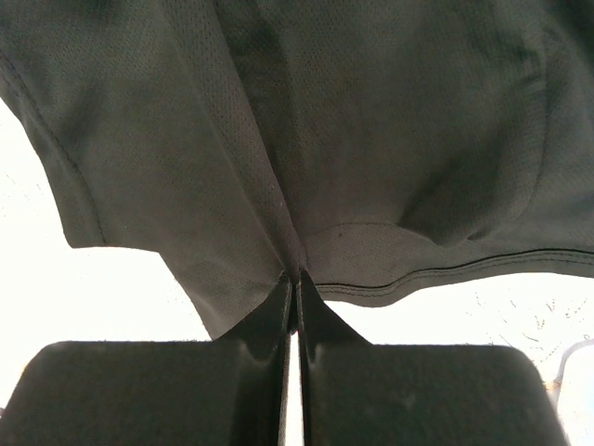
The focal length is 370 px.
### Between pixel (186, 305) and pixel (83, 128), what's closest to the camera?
It's pixel (83, 128).

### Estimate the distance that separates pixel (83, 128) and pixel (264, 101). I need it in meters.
Straight line: 0.078 m.

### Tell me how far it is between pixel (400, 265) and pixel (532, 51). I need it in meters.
The distance is about 0.108 m.

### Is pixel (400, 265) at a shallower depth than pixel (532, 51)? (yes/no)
No

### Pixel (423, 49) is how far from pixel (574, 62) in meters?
The distance is about 0.054 m.

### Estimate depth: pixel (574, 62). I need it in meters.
The camera is 0.129 m from pixel (574, 62).

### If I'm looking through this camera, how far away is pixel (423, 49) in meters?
0.131 m, roughly.

